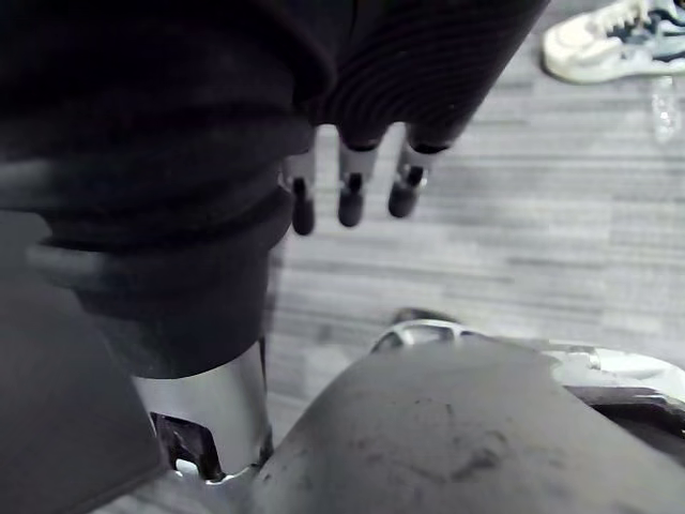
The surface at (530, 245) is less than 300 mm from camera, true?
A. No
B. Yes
A
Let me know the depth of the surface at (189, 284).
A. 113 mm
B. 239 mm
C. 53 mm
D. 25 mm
C
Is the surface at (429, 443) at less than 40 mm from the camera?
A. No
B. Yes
A
